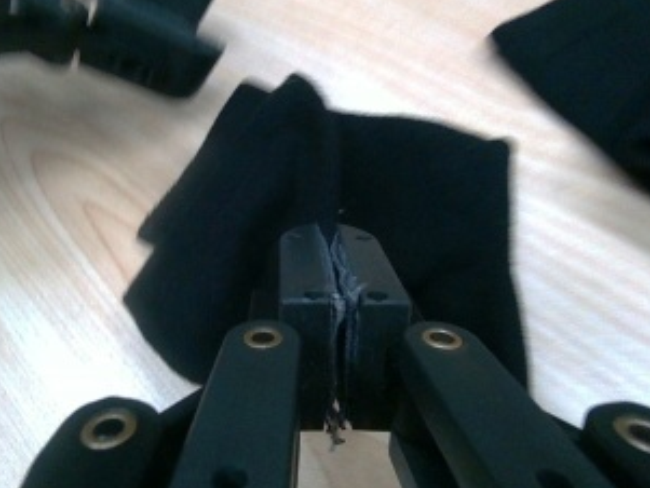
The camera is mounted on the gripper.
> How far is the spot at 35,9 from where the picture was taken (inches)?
4.7 inches
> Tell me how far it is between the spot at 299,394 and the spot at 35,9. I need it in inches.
5.0 inches
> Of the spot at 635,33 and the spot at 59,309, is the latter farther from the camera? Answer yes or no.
no
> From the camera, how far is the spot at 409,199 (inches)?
5.6 inches
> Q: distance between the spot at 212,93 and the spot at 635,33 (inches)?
6.2 inches
